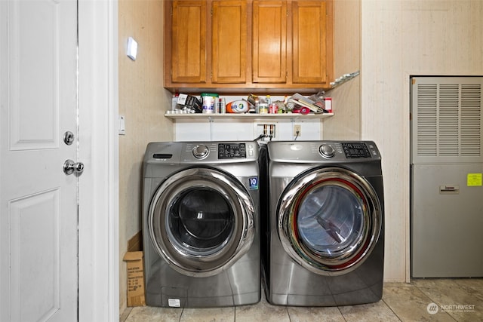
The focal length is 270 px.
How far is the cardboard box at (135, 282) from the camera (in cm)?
157.9
